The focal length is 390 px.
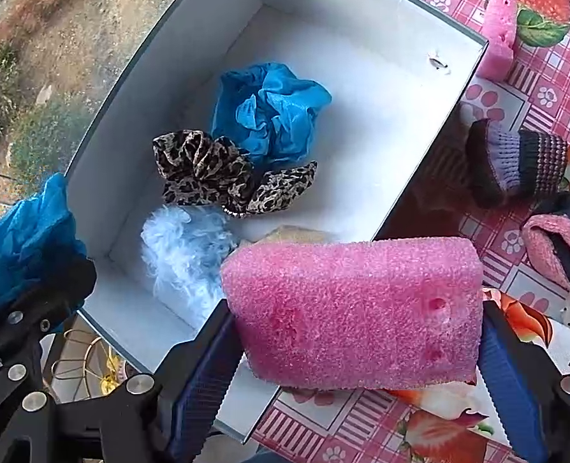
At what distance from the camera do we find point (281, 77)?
0.878 ft

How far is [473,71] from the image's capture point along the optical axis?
7.46 inches

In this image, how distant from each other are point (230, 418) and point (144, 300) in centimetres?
13.7

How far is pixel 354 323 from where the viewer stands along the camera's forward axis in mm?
103

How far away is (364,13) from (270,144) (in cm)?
12.0

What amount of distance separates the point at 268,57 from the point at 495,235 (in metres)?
0.24

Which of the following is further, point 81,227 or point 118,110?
point 81,227

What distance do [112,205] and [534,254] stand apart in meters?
0.33

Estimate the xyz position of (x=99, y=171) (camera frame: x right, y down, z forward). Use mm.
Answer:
(-145, -42, 277)

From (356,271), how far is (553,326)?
0.19 m

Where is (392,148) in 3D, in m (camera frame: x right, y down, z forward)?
(0.082, -0.064, 0.291)

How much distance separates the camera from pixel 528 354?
0.07 meters

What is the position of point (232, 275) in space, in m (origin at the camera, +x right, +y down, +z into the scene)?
(-0.015, 0.013, 0.111)

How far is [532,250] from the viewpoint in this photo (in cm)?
22.5

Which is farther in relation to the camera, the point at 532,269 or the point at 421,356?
the point at 532,269

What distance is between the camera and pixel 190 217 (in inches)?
11.43

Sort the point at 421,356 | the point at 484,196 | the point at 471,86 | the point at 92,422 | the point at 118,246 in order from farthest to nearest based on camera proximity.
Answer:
the point at 118,246, the point at 471,86, the point at 484,196, the point at 421,356, the point at 92,422

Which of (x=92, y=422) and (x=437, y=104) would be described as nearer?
(x=92, y=422)

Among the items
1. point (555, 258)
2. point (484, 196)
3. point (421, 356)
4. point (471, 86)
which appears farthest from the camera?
point (471, 86)

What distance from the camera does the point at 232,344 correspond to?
0.11 meters

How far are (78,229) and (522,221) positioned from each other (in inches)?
13.94

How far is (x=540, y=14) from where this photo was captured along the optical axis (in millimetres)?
260

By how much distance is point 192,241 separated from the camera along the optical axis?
28.6 centimetres
